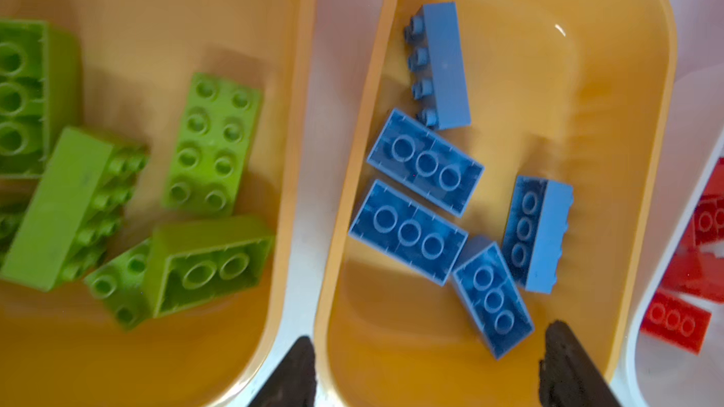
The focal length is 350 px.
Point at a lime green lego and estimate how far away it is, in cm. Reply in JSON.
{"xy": [85, 188], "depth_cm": 14.9}
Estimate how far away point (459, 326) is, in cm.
23.3
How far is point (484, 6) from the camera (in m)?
0.23
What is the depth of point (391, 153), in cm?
19.3
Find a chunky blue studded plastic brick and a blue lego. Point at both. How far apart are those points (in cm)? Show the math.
Chunky blue studded plastic brick: pixel (393, 225), depth ~ 19.4 cm
Blue lego: pixel (430, 31), depth ~ 18.7 cm
Gap in the image plane ~ 10.2 cm
Depth gap = 19.4 - 18.7 = 0.7 cm
Distance = sqrt(gap in the image plane**2 + depth gap**2) = sqrt(10.2**2 + 0.7**2) = 10.2 cm
